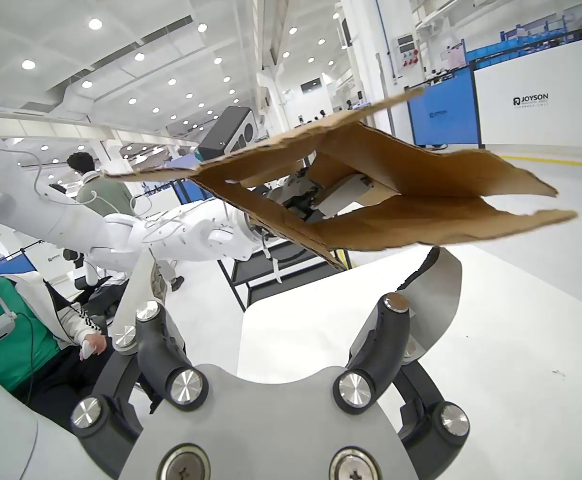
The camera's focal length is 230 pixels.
[request] What is the direct line distance between the spot at column 318, row 62 and the spot at column 393, row 118? Use cm. Number only.
[reply] 302
[request] What depth does the camera see the spot at column 329, row 316 at? Use cm. Number only.
[reply] 51
[request] Checking: how far is the spot at column 329, row 316 from the spot at column 59, row 358? Use cm. Number only.
[reply] 95
[request] When you look at this picture and think about how far things are from the camera, which would you say is nearer, the spot at column 182, row 80 or the spot at column 473, row 144?
[reply] spot at column 473, row 144
